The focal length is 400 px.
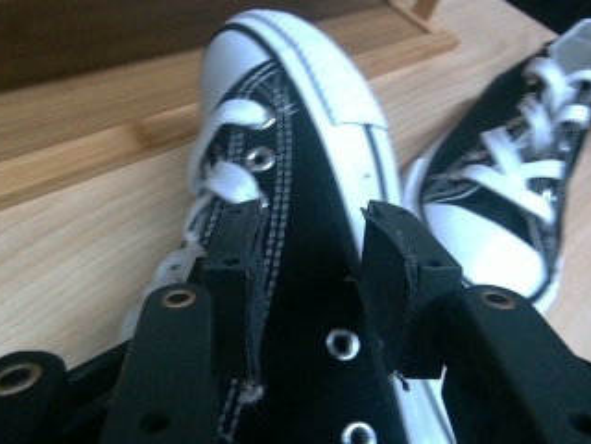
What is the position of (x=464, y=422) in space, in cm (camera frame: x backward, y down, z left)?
(-6.8, 3.3, -2.8)

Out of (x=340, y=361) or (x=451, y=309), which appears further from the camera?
(x=340, y=361)

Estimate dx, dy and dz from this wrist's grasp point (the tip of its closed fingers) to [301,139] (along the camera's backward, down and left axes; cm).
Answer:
(-1.5, -3.4, 0.2)

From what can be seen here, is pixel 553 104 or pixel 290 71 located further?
pixel 553 104

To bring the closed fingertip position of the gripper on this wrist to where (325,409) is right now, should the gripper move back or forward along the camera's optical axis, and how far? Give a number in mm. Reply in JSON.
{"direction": "back", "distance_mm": 23}

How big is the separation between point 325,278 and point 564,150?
0.178 meters

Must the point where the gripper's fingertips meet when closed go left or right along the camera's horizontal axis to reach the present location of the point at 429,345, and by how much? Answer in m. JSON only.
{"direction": "right", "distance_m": 0.022}

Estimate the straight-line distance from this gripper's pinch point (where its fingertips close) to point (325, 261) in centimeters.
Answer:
0.7

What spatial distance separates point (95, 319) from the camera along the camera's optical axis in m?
0.167

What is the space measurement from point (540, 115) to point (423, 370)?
0.605 ft

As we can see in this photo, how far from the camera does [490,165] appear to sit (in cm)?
20.4

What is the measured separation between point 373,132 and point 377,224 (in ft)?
0.190

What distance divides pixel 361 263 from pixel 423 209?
0.109m

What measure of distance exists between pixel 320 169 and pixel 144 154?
13.4cm

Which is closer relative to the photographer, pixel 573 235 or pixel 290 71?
pixel 290 71

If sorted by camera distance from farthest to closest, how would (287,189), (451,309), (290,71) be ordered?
(290,71) → (287,189) → (451,309)

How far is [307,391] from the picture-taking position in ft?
0.305

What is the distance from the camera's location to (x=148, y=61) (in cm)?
26.5

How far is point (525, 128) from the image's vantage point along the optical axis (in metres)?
0.209

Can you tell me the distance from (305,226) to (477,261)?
0.101 meters

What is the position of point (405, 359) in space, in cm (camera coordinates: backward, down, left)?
(-8.1, 2.8, -2.2)

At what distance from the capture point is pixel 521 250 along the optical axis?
18.5 cm

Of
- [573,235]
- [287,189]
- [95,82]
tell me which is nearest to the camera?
[287,189]

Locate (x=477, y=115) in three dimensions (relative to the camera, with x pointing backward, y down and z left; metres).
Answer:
(-0.241, -0.063, -0.107)

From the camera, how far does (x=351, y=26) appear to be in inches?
14.05

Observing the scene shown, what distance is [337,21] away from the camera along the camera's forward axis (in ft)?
1.170

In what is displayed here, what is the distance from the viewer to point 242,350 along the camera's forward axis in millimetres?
79
